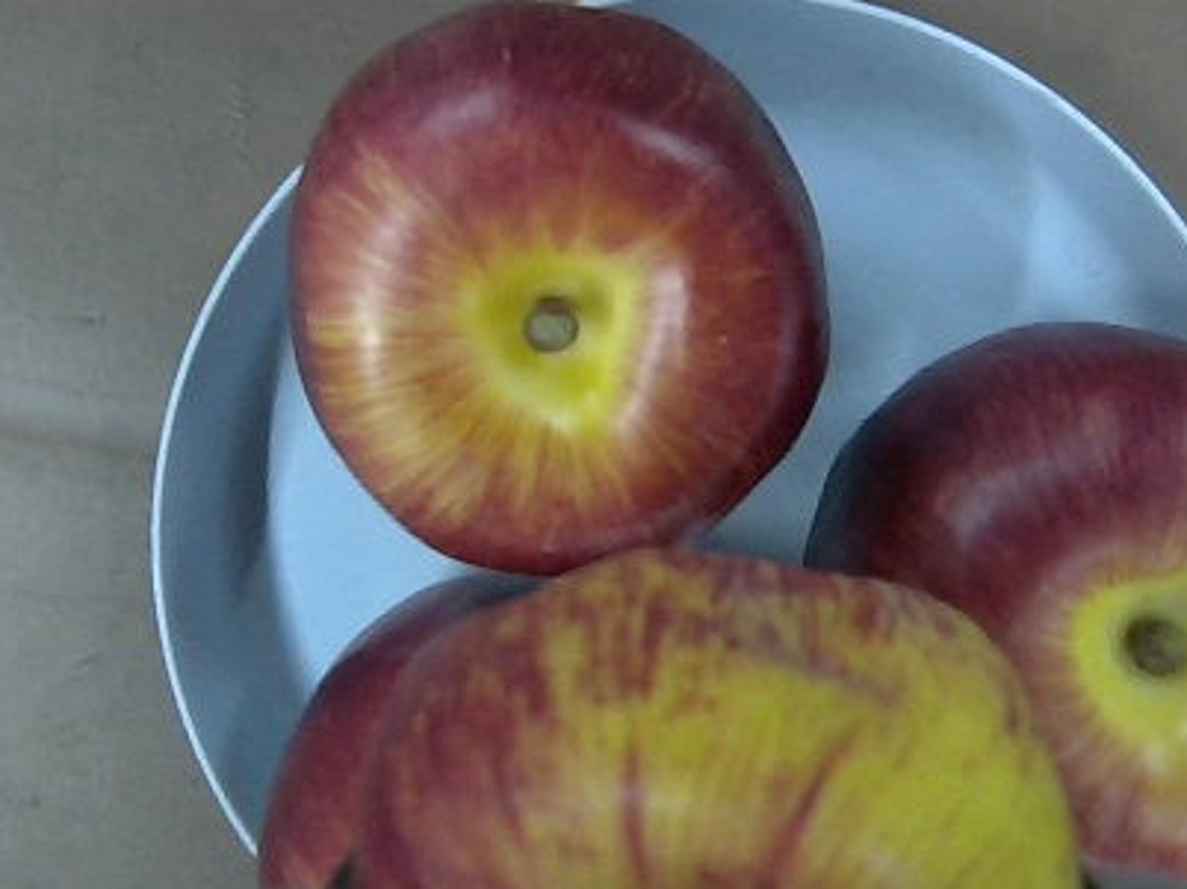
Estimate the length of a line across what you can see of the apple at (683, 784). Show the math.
Physical span ≈ 5.9 cm
Opposite edges: (367, 784), (1058, 784)
Span in pixels = 1058 - 367 = 691 px
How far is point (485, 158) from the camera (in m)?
0.17
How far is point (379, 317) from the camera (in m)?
0.17
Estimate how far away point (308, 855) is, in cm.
18.3
